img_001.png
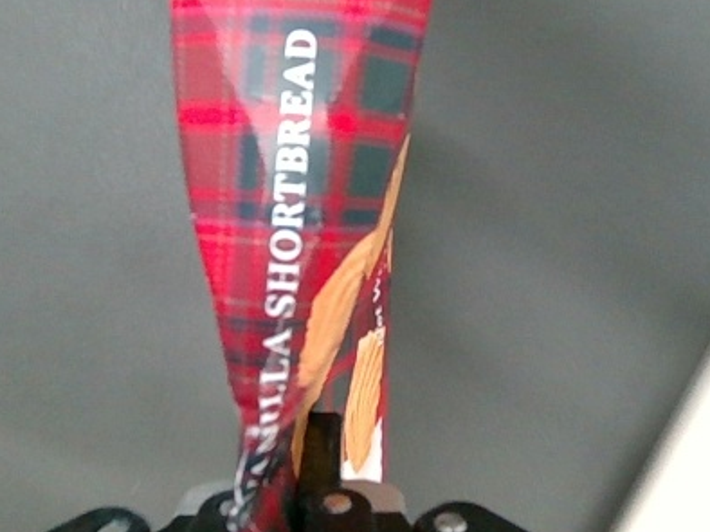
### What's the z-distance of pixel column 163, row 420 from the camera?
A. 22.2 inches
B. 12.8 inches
B

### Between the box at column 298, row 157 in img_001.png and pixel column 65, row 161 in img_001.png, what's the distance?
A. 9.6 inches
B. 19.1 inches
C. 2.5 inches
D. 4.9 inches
A

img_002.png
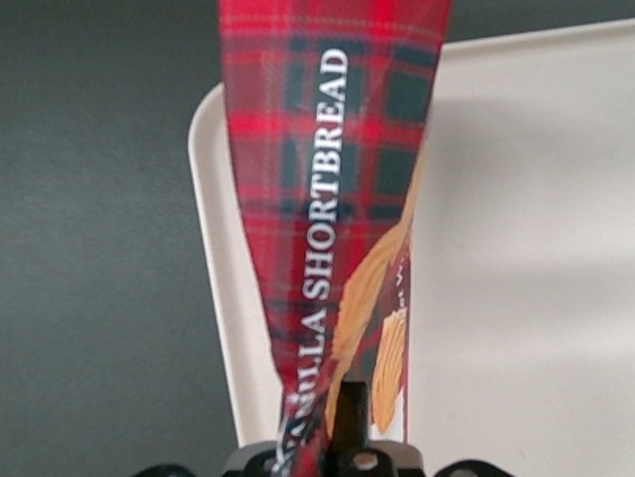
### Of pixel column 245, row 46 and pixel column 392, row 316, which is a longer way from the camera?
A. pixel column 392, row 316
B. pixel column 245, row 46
A

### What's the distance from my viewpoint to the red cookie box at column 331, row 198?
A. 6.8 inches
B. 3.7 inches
B

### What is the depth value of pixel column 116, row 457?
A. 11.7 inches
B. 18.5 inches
A

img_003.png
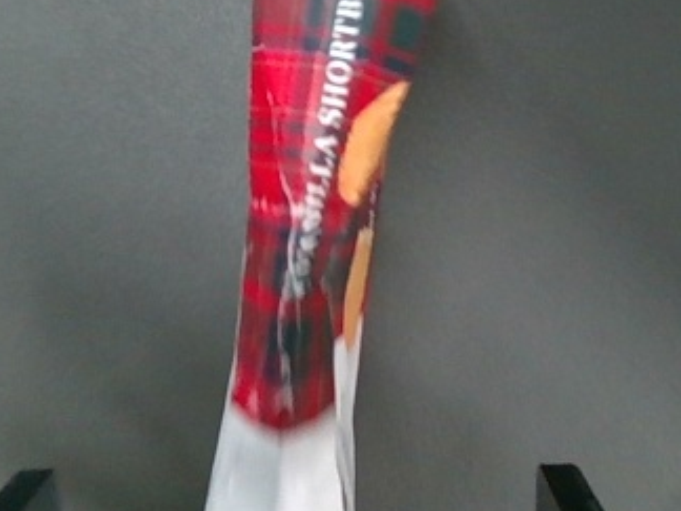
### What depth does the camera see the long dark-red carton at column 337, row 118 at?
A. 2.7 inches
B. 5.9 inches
B

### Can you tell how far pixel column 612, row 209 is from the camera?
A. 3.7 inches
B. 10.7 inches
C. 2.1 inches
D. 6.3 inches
B

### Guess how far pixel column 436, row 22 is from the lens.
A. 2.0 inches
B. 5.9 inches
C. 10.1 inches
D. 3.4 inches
C

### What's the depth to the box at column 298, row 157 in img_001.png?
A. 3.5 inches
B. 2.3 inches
A

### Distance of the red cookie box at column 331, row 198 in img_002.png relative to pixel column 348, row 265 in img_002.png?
0.4 inches.

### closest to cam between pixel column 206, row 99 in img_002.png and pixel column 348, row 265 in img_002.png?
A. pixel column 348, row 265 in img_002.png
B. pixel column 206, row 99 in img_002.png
A

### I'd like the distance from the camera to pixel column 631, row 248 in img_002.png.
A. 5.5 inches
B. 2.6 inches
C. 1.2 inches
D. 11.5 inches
D

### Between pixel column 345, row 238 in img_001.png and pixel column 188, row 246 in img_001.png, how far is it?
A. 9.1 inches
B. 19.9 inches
A

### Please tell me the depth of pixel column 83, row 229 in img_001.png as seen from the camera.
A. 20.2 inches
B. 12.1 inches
B

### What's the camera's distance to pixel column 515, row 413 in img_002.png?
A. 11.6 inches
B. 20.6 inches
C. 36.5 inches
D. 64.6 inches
A

